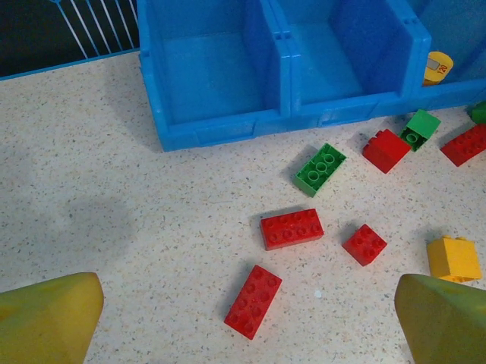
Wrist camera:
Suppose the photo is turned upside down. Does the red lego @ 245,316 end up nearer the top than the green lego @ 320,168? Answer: yes
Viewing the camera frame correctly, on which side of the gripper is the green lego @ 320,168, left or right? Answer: right
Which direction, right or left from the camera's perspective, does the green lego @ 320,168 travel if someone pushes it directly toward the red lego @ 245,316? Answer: left
